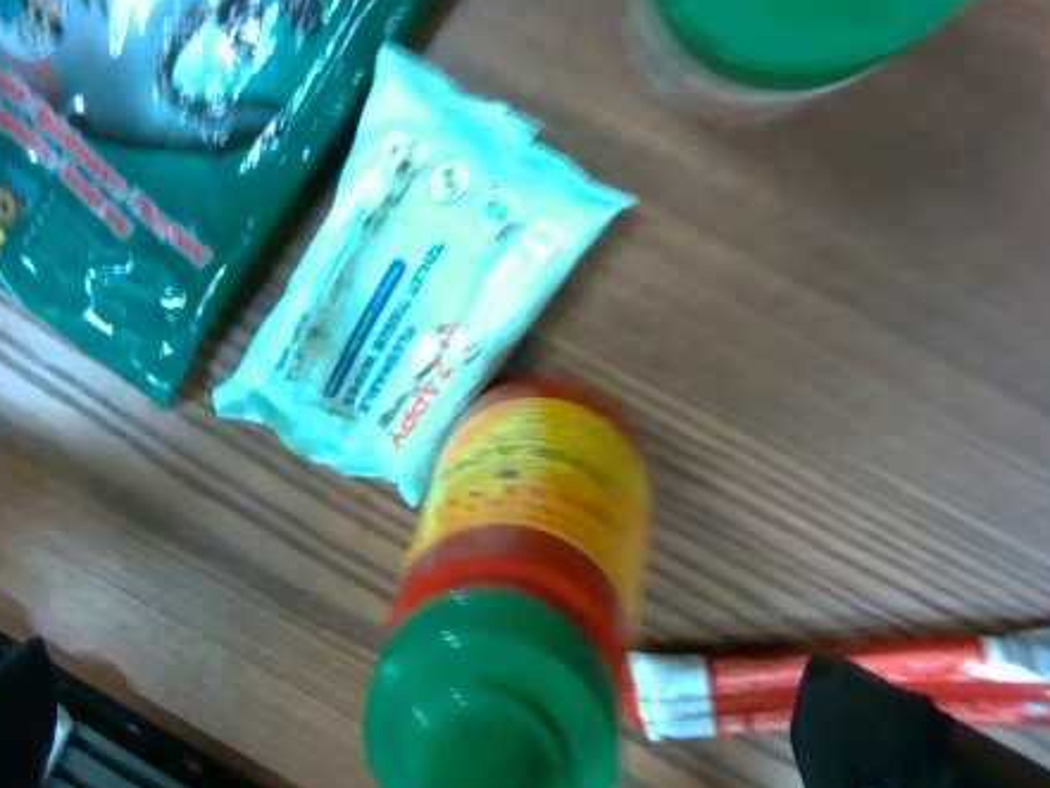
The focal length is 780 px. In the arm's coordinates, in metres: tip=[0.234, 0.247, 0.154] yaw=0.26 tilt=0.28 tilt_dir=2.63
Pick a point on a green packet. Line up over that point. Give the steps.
Green packet: at (115, 120)
Where the gripper would land: (502, 464)
Offset right in the image ~ -0.136 m
Offset up in the image ~ 0.088 m
Image right, in the arm's axes = (cos(yaw), sin(yaw)) = (cos(0.26), sin(0.26)) = (0.966, 0.257)
Image up, in the arm's axes = (-sin(yaw), cos(yaw)) = (-0.257, 0.966)
Move = offset right * image right + offset up * image up = -0.136 * (0.966, 0.257) + 0.088 * (-0.257, 0.966) = (-0.154, 0.050) m
Goal = tip + move = (0.234, 0.247) + (-0.154, 0.050) = (0.080, 0.297) m
Length of the move = sqrt((-0.154)**2 + 0.050**2) = 0.162 m
Already lined up (within 0.02 m)? 0.162 >= 0.02, so no
